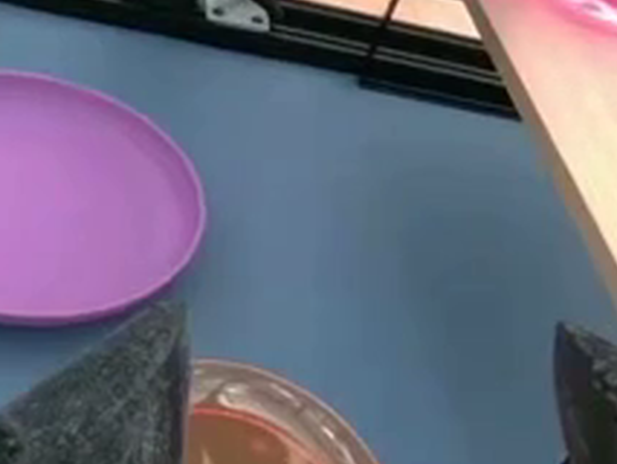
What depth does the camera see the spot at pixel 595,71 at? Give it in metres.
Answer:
0.522
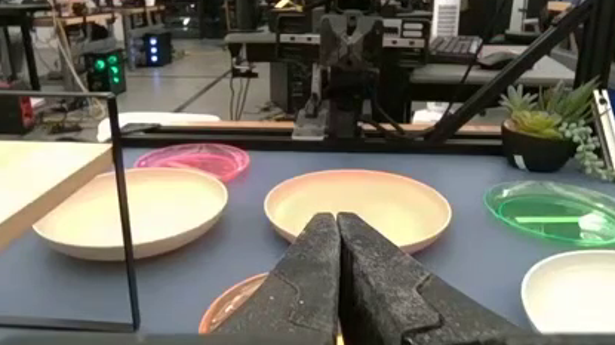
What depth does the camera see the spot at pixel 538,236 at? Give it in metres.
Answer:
0.497
